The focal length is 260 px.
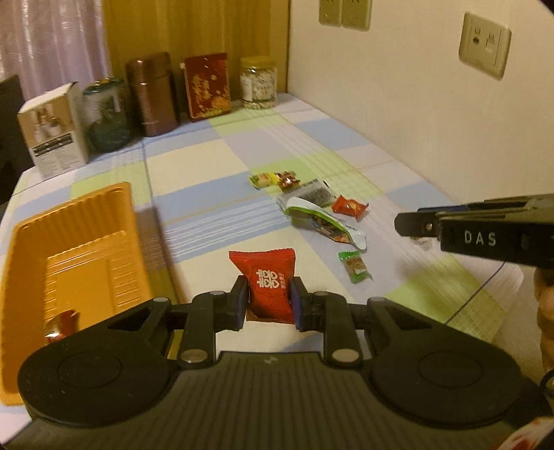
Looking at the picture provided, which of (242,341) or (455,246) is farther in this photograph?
(242,341)

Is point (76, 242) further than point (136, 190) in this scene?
No

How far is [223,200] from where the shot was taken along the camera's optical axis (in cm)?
38.9

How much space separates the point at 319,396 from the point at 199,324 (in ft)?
0.15

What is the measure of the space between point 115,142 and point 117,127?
0.111 feet

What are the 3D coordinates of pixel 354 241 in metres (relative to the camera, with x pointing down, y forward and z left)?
(0.027, 0.312, -0.106)

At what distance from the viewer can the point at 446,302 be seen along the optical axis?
0.25 metres

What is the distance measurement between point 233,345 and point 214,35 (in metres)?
0.69

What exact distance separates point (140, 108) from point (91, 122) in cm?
12.5

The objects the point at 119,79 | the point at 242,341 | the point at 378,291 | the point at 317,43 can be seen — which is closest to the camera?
the point at 242,341

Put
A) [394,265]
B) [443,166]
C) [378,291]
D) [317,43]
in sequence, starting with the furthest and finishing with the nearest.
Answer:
1. [317,43]
2. [443,166]
3. [394,265]
4. [378,291]

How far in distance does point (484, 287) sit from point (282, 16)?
0.80 metres

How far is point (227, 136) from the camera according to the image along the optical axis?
54.1cm

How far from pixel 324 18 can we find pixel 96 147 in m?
0.64

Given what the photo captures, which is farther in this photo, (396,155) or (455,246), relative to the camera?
(396,155)

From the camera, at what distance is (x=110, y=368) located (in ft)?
0.16

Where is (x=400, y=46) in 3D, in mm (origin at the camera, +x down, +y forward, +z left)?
(-327, 361, -248)

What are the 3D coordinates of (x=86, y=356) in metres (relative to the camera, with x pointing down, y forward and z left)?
(0.037, 0.049, 0.050)

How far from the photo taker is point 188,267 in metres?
0.30

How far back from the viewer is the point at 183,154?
49.2 centimetres

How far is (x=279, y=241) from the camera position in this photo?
33.0 centimetres

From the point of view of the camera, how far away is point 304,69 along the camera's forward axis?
2.129 feet

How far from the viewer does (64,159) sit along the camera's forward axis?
437 millimetres
